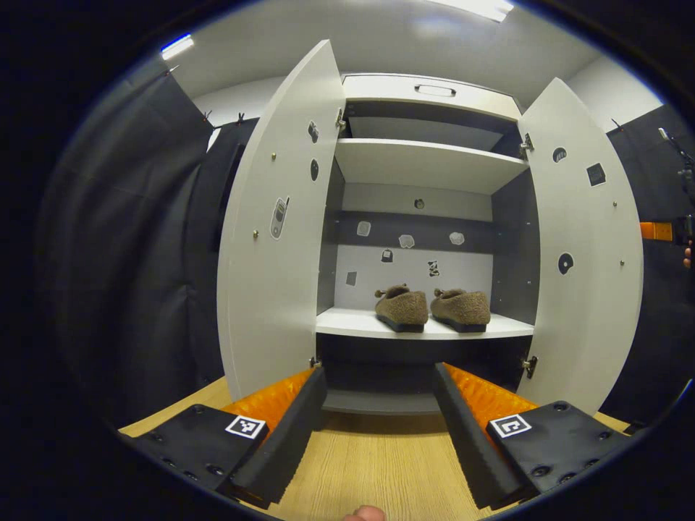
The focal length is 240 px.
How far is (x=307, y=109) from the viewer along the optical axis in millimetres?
279

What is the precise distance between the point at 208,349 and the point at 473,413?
4.653 feet

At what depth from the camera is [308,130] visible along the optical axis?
0.306 m

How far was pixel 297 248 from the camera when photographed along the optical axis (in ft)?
1.137

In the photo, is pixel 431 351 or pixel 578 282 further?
pixel 431 351

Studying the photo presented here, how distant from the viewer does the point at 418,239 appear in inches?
28.22

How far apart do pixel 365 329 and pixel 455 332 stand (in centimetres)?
18.6

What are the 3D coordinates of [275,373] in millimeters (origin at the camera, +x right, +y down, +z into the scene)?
(-104, 172, 273)

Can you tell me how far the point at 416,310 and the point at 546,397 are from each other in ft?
1.247

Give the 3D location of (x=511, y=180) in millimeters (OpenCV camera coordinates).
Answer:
(488, -286, 537)

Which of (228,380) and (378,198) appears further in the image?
(378,198)

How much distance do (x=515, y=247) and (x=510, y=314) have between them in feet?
0.747

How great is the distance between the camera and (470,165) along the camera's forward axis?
20.51 inches

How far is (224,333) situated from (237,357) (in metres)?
0.031

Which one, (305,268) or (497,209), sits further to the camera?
(497,209)

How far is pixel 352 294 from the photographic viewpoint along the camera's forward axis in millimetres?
741

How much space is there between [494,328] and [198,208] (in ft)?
4.558

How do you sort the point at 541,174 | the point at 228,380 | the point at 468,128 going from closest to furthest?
1. the point at 228,380
2. the point at 541,174
3. the point at 468,128

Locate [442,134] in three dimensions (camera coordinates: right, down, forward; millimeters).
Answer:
(280, -451, 581)

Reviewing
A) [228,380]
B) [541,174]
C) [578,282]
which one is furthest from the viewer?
[541,174]

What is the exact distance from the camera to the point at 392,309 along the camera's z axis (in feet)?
1.473

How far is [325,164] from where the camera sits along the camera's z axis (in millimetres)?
429

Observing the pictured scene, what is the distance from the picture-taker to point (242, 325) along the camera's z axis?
0.682 ft
